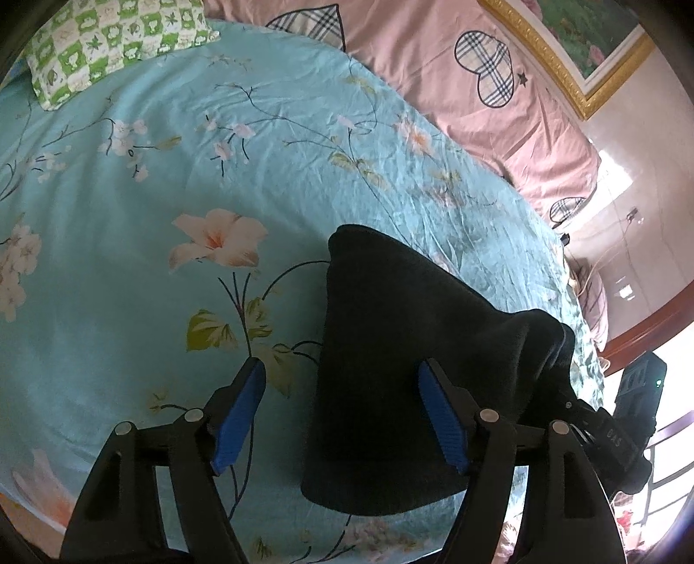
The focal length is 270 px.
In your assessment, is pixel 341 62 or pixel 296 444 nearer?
pixel 296 444

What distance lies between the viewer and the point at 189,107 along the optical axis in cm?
20.1

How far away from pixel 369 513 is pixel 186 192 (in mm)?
227

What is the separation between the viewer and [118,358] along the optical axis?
0.099 m

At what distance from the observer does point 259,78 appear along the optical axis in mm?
281

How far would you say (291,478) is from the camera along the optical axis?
11.9 cm

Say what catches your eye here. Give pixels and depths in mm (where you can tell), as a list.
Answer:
- folded black pants (390,368): 119 mm
- green checked pillow (117,44)

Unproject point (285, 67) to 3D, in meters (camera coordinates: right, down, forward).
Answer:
(-0.092, -0.370, 0.320)

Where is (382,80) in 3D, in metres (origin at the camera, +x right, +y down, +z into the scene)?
(0.086, -0.440, 0.425)

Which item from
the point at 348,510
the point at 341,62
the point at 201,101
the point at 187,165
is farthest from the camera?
the point at 341,62

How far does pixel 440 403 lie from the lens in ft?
0.292

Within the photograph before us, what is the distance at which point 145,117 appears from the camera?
167 millimetres

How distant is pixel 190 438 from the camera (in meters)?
0.061

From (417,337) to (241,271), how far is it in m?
0.112

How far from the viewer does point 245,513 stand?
0.319 feet

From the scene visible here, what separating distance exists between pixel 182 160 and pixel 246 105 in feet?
0.432

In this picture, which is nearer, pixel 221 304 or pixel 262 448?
pixel 262 448
